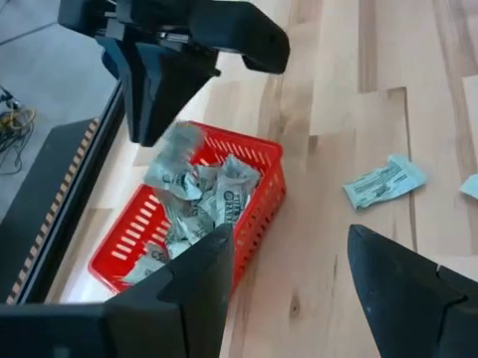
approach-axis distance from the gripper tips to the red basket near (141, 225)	15.6 cm
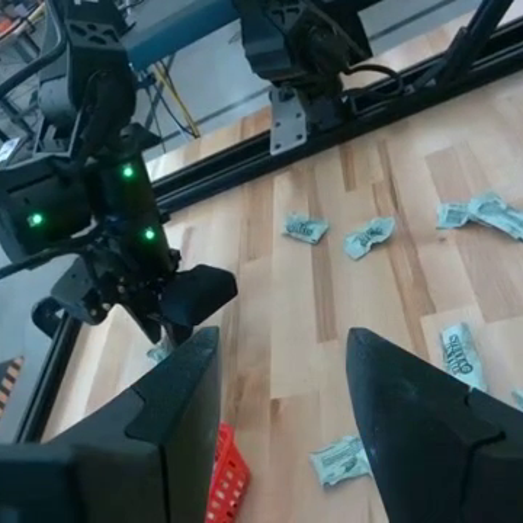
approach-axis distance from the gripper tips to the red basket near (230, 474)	15.7 cm
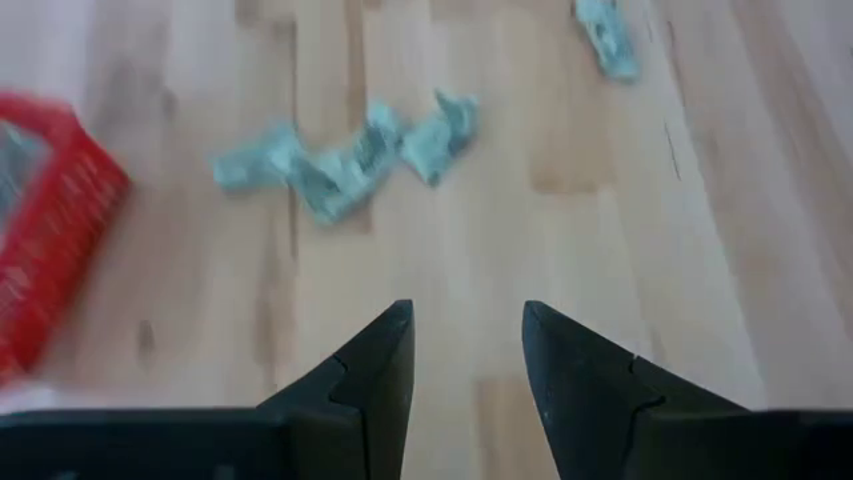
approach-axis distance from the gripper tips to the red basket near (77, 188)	11.7 cm
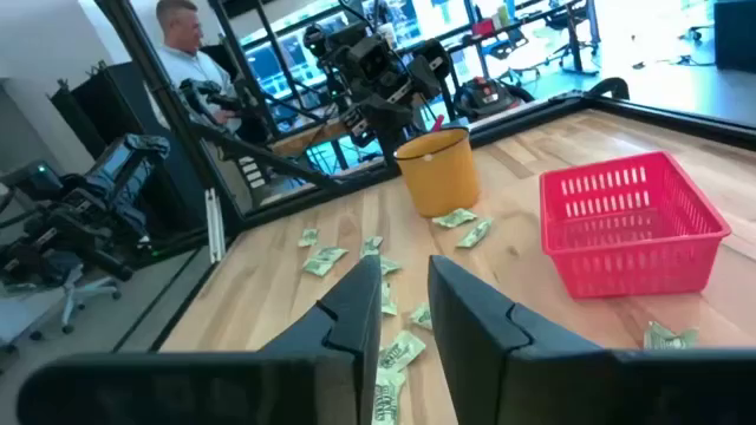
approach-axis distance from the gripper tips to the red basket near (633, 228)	23.6 cm
